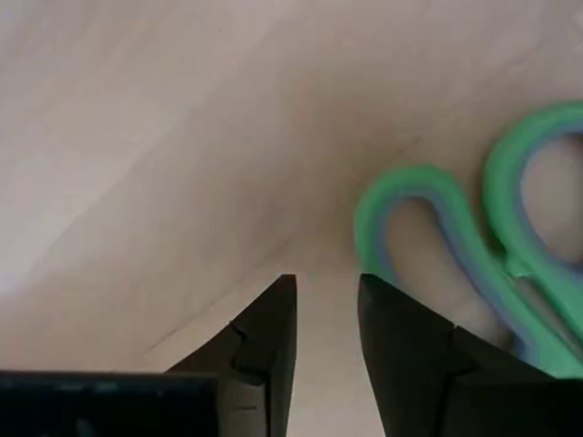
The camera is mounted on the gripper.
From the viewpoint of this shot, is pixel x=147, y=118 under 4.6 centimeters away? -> No
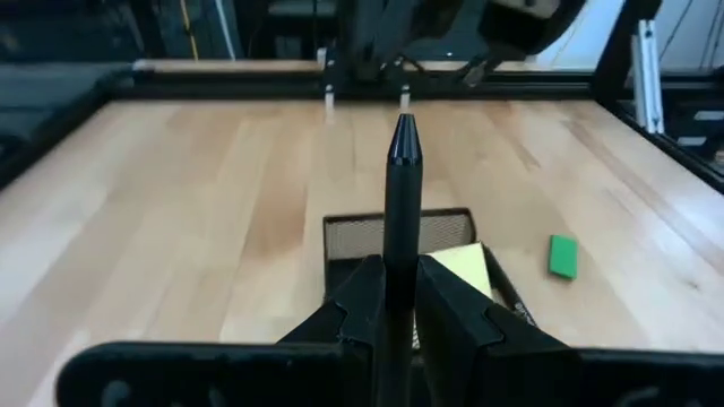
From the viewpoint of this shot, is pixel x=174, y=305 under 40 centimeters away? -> Yes
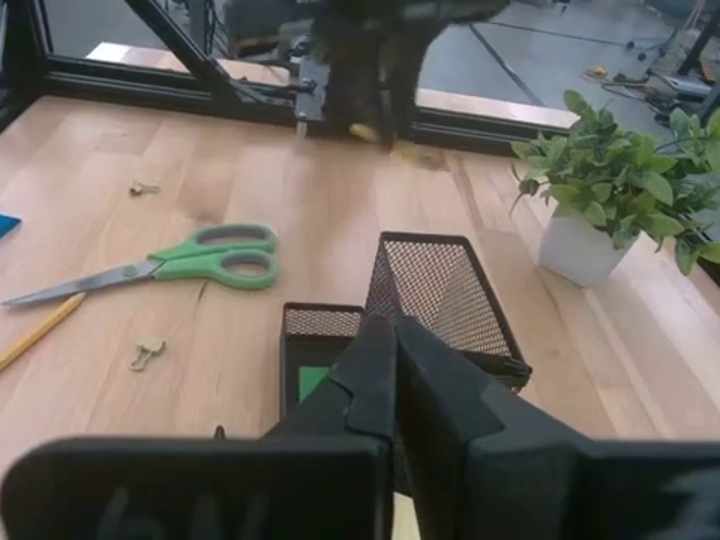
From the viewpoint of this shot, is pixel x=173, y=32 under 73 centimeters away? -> Yes
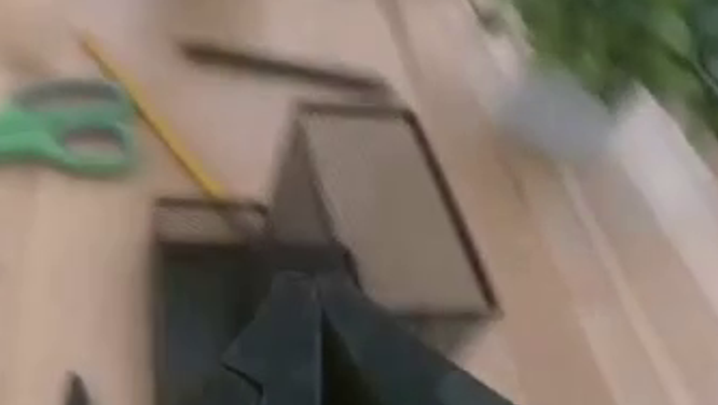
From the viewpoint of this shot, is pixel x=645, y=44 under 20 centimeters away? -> No
